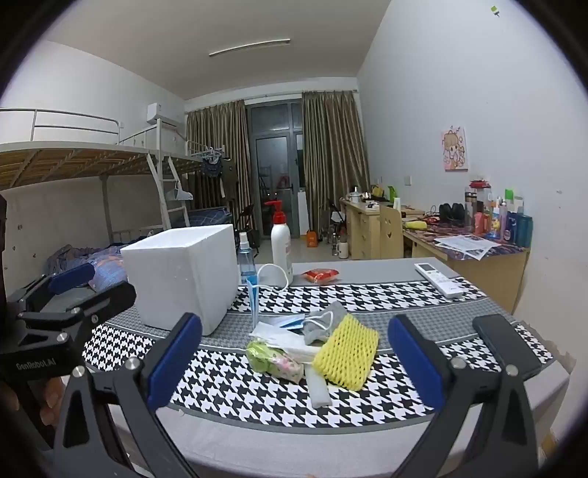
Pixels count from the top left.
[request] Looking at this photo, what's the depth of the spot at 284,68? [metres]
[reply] 2.954 m
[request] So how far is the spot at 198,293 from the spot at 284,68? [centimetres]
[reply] 414.6 cm
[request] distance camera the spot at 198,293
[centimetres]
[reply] 33.8 cm
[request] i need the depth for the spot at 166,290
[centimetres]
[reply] 34.2 cm
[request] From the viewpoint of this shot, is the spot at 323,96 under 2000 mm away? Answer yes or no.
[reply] No
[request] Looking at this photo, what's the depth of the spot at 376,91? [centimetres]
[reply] 250.1 cm
